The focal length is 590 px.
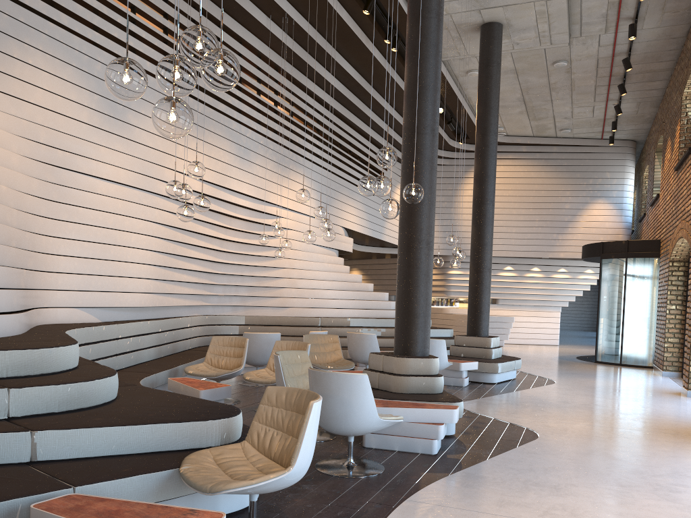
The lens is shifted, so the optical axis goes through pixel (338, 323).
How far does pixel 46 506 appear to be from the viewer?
248 centimetres

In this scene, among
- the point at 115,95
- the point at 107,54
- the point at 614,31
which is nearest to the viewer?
the point at 115,95

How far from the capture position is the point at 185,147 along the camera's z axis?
7.99m

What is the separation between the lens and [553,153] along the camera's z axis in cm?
1740

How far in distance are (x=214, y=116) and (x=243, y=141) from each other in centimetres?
82

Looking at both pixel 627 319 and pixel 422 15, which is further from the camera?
pixel 627 319

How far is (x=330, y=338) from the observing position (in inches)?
333

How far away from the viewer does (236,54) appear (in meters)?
9.16

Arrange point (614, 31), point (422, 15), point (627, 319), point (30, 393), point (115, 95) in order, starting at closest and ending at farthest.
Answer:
point (115, 95) < point (30, 393) < point (422, 15) < point (614, 31) < point (627, 319)

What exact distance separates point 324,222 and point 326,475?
3.69 meters

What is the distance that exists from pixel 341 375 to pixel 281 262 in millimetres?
6952

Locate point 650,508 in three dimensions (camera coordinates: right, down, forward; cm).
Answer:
(200, 119, 382)

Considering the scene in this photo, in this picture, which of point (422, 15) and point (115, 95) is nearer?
point (115, 95)

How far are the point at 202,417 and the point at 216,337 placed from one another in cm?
396

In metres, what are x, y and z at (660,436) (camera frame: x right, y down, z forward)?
(3.25, 1.14, 6.02)

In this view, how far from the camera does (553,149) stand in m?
17.3

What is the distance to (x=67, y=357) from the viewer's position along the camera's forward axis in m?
3.88

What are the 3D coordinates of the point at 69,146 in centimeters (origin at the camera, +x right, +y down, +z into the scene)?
(-280, -185, 619)

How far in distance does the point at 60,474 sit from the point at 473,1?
9.33 m

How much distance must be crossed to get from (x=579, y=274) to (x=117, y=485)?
59.4ft

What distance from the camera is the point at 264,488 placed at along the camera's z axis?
288 centimetres

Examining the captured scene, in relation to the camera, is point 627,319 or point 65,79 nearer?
point 65,79

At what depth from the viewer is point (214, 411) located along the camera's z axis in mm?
3691
